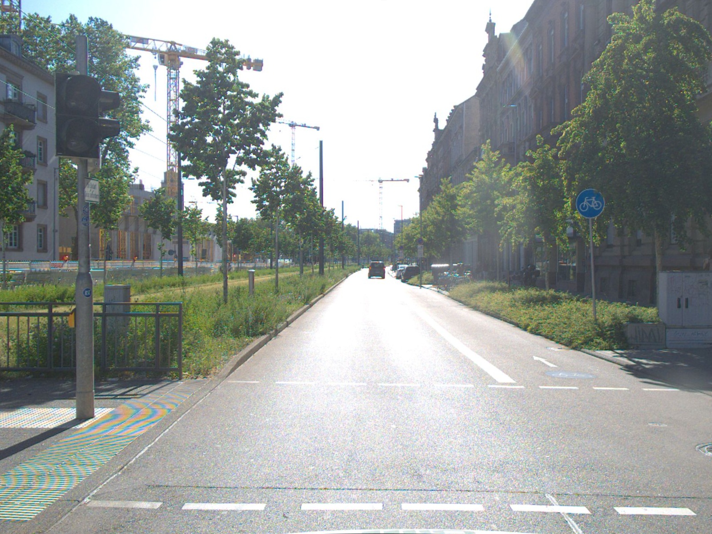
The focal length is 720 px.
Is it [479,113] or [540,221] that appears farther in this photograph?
[479,113]

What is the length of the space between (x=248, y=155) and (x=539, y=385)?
363 inches

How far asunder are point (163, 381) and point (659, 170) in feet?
34.3

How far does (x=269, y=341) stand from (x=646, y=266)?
18315 millimetres

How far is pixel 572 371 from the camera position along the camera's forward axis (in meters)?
10.8

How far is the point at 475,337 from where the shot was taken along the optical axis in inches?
639

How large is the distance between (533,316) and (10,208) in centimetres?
1922

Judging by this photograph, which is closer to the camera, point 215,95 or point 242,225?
point 215,95

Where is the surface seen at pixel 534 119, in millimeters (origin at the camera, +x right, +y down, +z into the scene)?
(11659, -9210, 46503)

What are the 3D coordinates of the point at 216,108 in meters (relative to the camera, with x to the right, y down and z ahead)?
(-3.18, -3.43, 16.45)

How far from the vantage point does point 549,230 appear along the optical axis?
25.8m

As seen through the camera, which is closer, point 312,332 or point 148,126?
point 312,332

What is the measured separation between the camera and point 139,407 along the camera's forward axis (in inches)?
301

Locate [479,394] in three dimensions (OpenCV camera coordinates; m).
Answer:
(1.51, 1.48, 8.78)

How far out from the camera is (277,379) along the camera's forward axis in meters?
9.68

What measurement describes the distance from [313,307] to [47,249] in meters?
38.5

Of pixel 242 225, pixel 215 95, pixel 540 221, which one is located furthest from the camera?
pixel 242 225

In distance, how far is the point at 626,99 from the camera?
16887 millimetres

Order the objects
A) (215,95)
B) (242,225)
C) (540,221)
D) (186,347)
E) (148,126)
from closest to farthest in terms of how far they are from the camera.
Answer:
(186,347)
(215,95)
(540,221)
(148,126)
(242,225)

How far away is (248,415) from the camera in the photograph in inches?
290

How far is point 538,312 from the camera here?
19.2 meters

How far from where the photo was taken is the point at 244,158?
53.2ft

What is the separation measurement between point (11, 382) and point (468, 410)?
578cm
